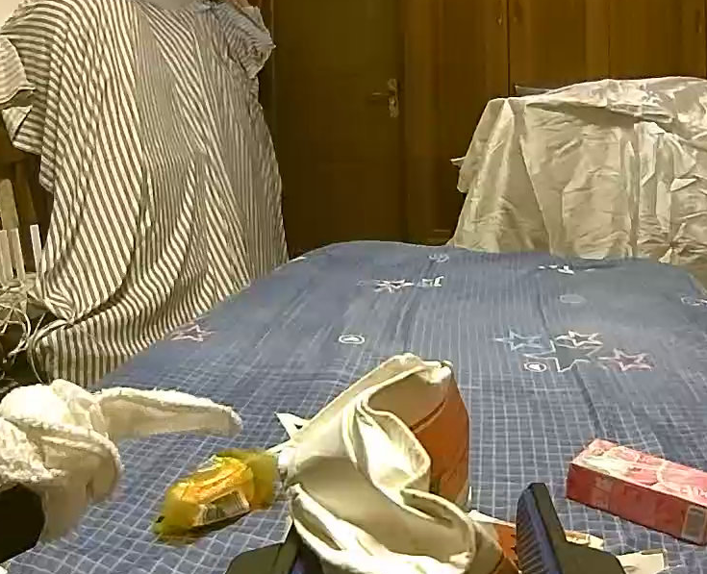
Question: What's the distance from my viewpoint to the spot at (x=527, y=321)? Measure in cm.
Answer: around 87.0 cm

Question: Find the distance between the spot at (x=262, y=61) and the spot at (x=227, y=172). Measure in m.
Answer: around 0.764 m

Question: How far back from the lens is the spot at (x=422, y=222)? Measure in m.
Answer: around 2.204 m

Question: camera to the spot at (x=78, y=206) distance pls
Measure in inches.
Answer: around 54.9 in

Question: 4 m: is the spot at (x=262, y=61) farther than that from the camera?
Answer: no

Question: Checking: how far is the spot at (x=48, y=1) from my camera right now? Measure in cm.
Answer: around 141.2 cm

